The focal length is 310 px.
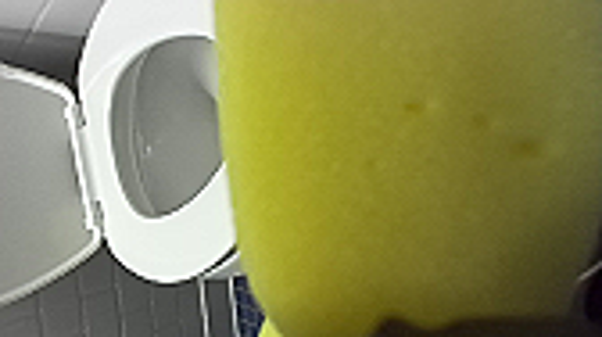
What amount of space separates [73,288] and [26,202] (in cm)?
36.4

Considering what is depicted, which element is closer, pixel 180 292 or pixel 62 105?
pixel 62 105

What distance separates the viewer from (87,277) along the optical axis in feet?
2.512

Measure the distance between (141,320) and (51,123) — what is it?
0.599 metres

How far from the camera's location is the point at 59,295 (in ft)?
2.356

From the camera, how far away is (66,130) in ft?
1.723

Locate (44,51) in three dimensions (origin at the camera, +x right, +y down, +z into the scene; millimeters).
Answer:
(-506, -244, 635)

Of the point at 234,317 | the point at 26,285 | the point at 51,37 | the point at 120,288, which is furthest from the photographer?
the point at 234,317

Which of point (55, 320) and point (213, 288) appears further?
point (213, 288)

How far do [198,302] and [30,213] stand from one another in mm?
635

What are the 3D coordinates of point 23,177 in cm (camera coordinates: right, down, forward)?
(-42.1, 1.0, 48.6)

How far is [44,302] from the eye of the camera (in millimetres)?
696

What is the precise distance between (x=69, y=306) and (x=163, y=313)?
0.248 m

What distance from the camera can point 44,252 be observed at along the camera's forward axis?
0.471 metres

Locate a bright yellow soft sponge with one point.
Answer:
(403, 163)

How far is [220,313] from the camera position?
1.047m

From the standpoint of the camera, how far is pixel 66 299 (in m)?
0.727

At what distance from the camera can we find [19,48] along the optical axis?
24.11 inches
